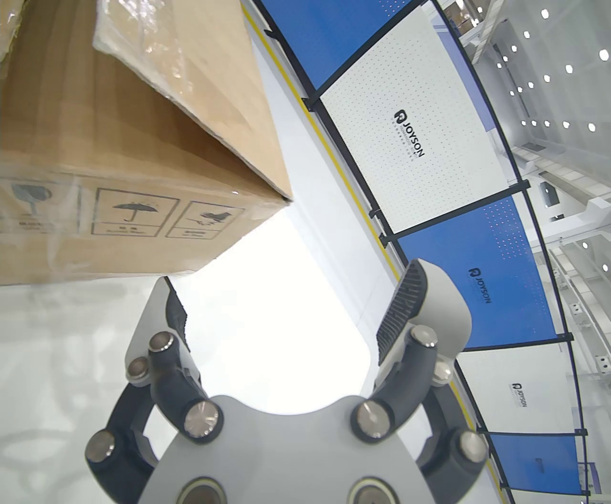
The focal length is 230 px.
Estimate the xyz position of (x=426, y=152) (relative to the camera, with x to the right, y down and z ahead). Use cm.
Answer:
(93.1, -73.2, 160.5)

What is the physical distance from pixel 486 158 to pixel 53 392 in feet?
6.702

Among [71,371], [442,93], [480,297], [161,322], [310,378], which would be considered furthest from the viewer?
[480,297]

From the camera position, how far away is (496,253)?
6.068 ft

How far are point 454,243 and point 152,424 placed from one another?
2377 millimetres

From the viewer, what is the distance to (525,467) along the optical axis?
97.78 inches

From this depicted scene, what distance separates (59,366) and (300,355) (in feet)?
0.811

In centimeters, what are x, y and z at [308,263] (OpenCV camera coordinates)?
(1.6, 1.8, 38.7)

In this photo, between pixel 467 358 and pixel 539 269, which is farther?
pixel 467 358

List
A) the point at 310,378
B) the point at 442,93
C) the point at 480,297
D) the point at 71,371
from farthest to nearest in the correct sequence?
the point at 480,297
the point at 442,93
the point at 310,378
the point at 71,371

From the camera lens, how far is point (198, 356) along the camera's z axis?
0.235m

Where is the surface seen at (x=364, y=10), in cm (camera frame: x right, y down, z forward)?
(45.7, -164.7, 140.1)

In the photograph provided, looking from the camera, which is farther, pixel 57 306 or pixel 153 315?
pixel 57 306

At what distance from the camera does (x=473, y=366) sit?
2.432 m

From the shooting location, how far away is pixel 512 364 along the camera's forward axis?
2.169 meters

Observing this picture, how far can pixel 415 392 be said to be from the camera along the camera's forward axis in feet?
0.210

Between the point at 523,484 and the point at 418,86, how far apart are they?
4.785 m

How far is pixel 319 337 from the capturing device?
1.161 feet

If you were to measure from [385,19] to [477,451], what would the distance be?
6.970ft

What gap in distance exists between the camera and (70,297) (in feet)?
0.595

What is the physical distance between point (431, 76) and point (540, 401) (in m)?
3.234

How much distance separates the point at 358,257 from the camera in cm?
183.9

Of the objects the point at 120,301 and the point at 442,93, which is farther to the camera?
the point at 442,93
